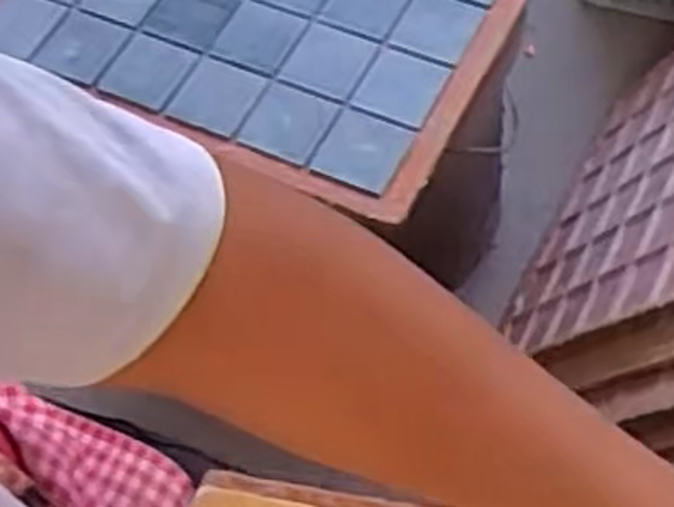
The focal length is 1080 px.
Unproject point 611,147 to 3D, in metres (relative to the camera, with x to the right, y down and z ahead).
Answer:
(0.253, -0.098, 0.977)

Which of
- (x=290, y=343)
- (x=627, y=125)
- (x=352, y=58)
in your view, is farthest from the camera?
(x=627, y=125)

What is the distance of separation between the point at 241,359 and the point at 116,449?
0.157 metres

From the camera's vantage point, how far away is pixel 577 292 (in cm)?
85.1

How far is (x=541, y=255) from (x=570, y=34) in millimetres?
267

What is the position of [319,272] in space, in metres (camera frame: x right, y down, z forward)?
(-0.005, 0.006, 0.352)

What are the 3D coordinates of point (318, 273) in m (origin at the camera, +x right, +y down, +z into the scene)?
(-0.006, 0.007, 0.352)

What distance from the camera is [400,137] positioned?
663 mm

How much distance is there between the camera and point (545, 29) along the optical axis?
1.114 metres

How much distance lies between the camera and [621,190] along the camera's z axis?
2.896 feet

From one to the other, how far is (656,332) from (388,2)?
279 mm

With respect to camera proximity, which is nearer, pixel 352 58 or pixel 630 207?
pixel 352 58

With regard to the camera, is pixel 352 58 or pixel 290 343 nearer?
pixel 290 343

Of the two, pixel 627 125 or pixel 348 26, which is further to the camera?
pixel 627 125

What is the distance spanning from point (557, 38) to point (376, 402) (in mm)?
831

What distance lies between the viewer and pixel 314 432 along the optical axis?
14.11 inches

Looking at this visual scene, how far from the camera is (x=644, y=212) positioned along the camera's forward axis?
0.808 meters

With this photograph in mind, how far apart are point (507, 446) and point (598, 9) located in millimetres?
861

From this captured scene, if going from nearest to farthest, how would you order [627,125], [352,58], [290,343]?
1. [290,343]
2. [352,58]
3. [627,125]

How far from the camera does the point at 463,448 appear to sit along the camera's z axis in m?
0.351

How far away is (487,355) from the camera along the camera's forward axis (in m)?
0.357

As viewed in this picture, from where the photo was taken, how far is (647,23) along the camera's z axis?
3.585 ft

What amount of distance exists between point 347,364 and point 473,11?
406 millimetres
